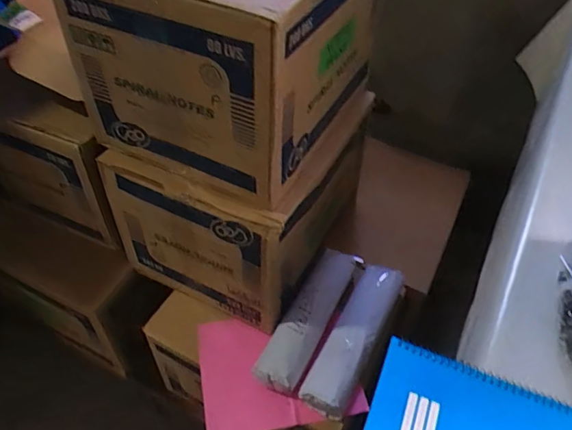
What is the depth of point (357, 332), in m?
0.856
